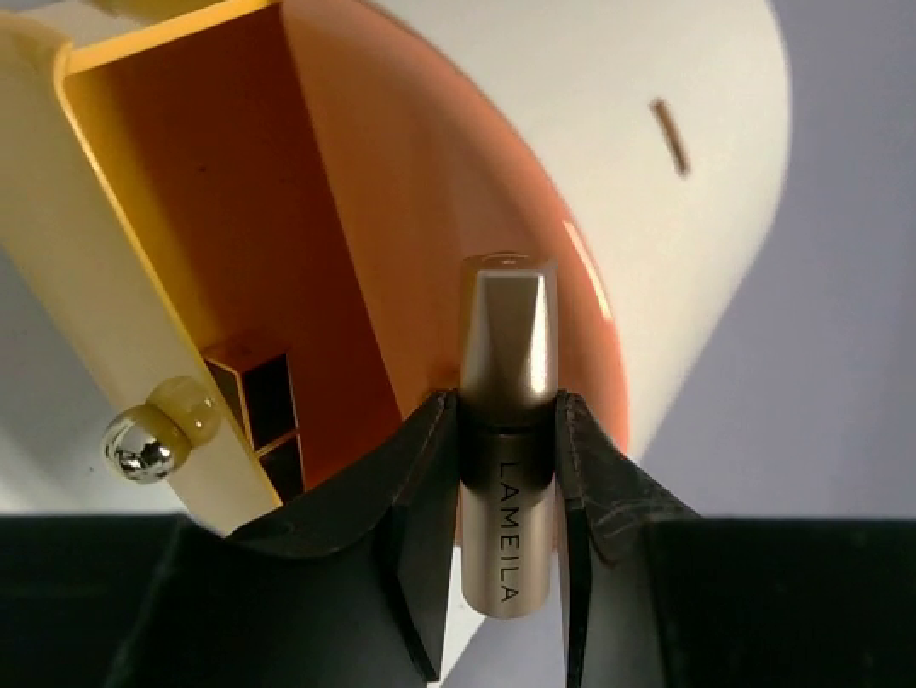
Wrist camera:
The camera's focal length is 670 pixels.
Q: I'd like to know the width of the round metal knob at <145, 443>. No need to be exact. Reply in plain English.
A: Just about 21 millimetres.
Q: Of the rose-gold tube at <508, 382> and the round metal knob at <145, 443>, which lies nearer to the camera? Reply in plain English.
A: Looks like the rose-gold tube.
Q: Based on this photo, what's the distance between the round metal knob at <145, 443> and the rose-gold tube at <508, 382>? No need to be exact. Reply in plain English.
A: About 120 millimetres.
